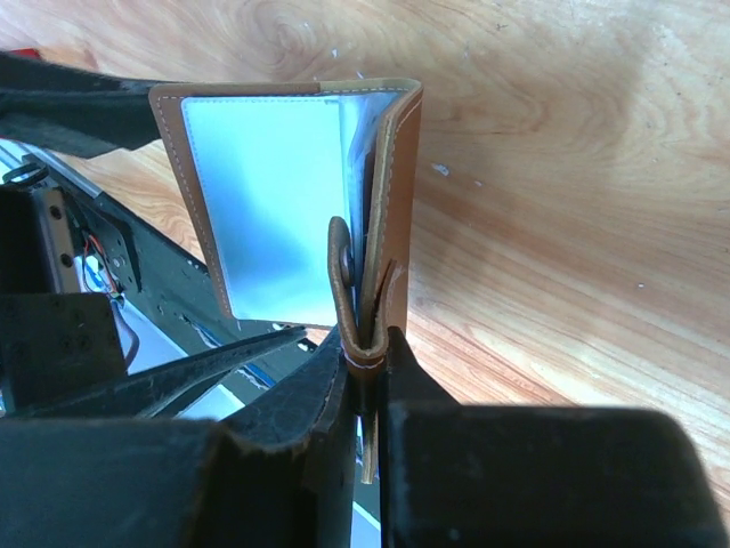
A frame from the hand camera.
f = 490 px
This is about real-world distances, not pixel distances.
The spot at pixel (311, 161) and the spot at pixel (230, 301) sit about 7 cm from each other.
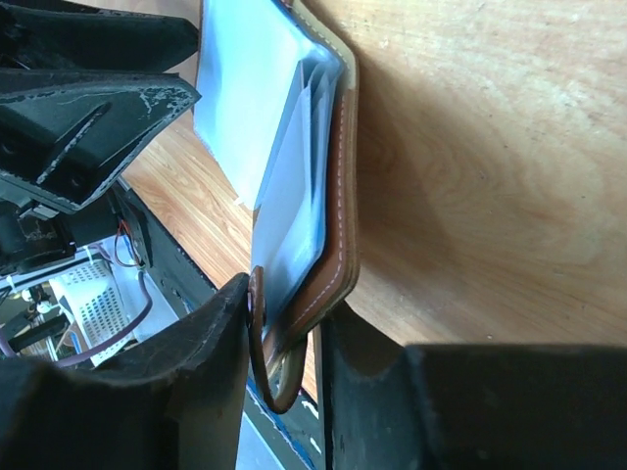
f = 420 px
The spot at pixel (327, 300) and the spot at pixel (382, 125) sit about 6 cm from each other.
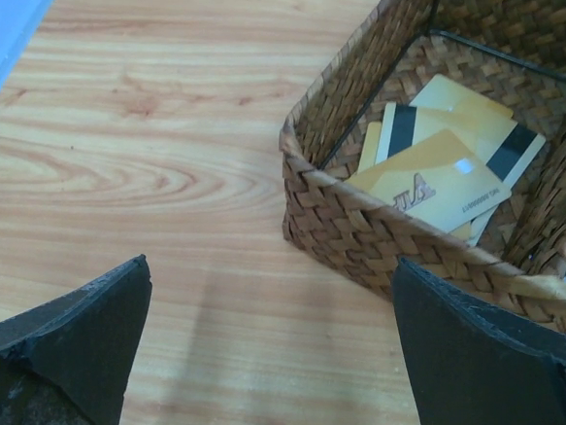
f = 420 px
The spot at pixel (206, 188) and the spot at pixel (4, 348) sit about 18 cm from each other.
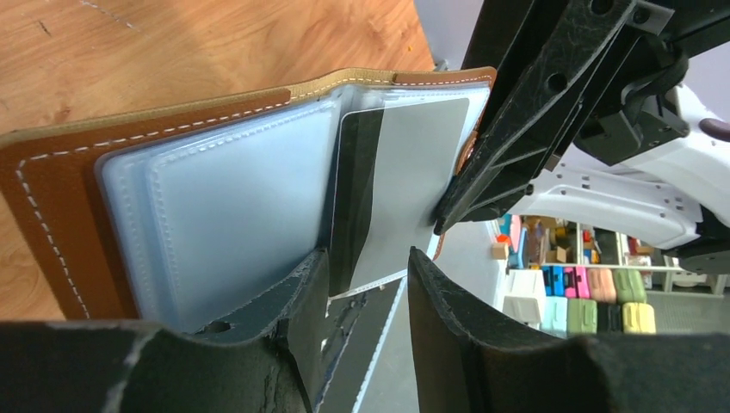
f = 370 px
The spot at pixel (265, 321) and the spot at pixel (618, 278) sit about 450 cm from each other.
